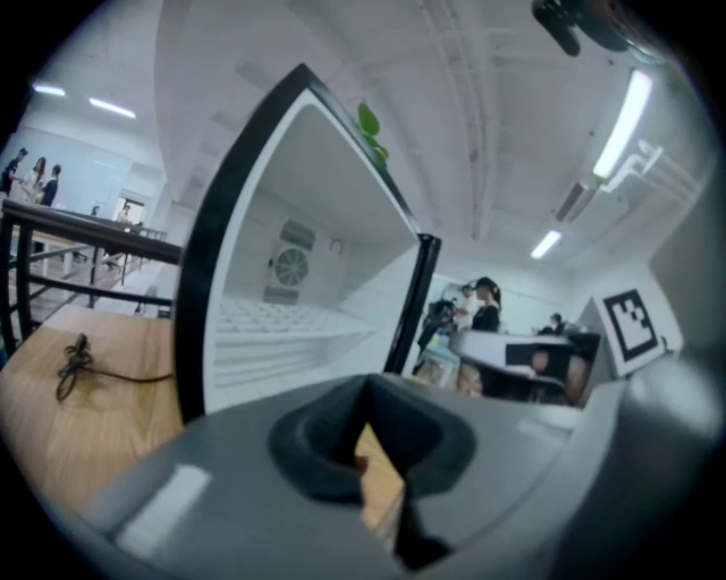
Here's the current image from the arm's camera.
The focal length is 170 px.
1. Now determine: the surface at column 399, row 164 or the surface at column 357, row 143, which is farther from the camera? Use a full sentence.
Comparing the surface at column 399, row 164 with the surface at column 357, row 143, the object at greater depth is the surface at column 399, row 164.
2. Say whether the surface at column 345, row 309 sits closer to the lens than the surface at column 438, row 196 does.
yes
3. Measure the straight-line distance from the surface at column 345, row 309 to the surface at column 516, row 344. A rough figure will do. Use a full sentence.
The surface at column 516, row 344 lies at a distance from the surface at column 345, row 309 of about 41 cm.
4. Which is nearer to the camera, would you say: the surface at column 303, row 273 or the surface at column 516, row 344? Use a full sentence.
Between the surface at column 303, row 273 and the surface at column 516, row 344, the one that comes first in depth is the surface at column 516, row 344.
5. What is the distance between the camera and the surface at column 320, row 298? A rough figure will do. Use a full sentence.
As far as I can tell, the surface at column 320, row 298 is 44 cm from the camera.
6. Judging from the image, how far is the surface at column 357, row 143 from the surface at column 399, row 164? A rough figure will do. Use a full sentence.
The real-world distance between the surface at column 357, row 143 and the surface at column 399, row 164 is approximately 349 cm.
